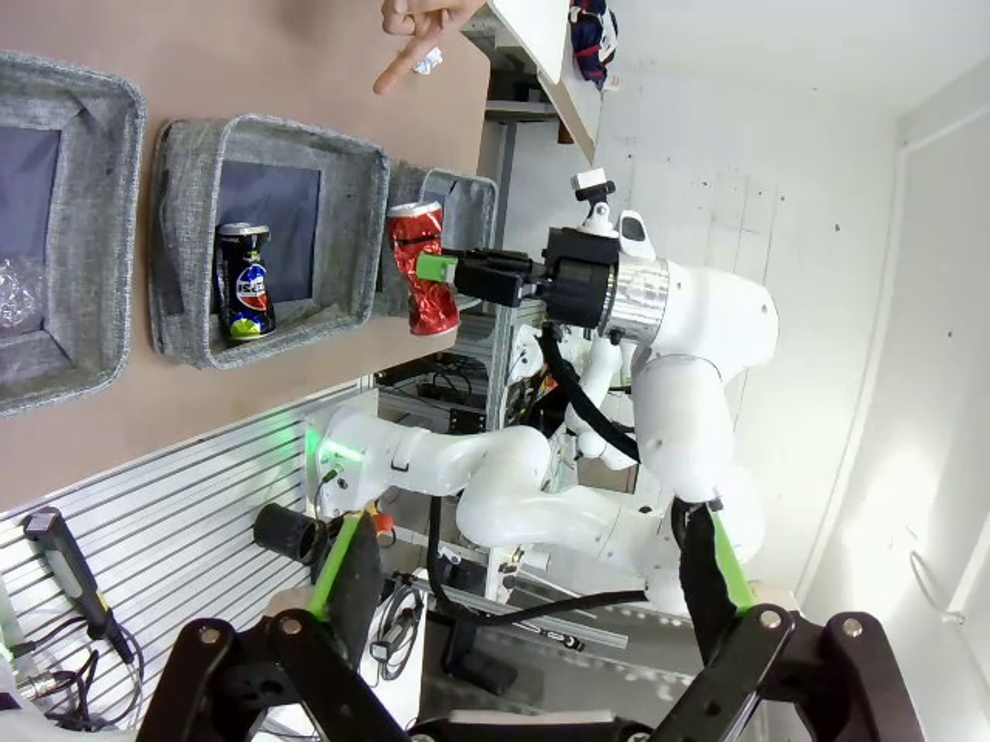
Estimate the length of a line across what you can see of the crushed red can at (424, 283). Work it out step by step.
Real size ≈ 12.4 cm
Opposite edges: (412, 205), (432, 334)
Apparent size = √((432 - 412)² + (334 - 205)²) = 131 px
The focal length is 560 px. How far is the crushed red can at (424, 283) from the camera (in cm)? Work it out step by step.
Distance from the camera = focal length · real size / apparent size = 560 · 12.4 / 131 = 53.0 cm
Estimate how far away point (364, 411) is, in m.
1.057
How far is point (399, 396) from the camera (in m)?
2.259
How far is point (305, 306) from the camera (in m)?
0.649
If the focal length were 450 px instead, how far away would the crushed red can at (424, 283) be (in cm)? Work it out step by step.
Distance from the camera = focal length · real size / apparent size = 450 · 12.4 / 131 = 42.6 cm
